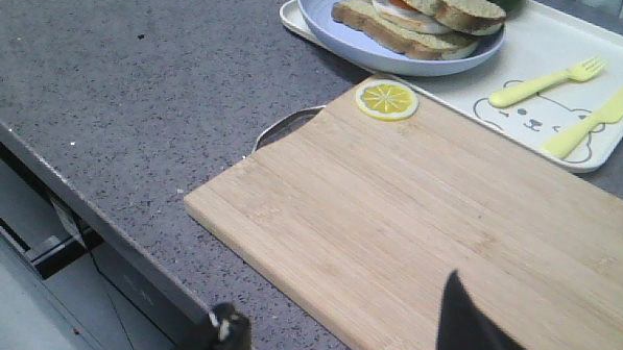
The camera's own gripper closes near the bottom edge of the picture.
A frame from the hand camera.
Question: Estimate how far the brown-crusted bread slice at (460,9) sits to the left or right of the gripper tips. A rough figure will do. Answer in a sentence.
Answer: In the left-right direction, the brown-crusted bread slice at (460,9) is displaced from the claw by 0.12 m to the right.

Question: How much approach distance remains between the fingertips and the brown-crusted bread slice at (460,9)? A rough figure will do. Answer in a sentence.
Answer: To be level with the brown-crusted bread slice at (460,9), the gripper must still advance 0.43 m.

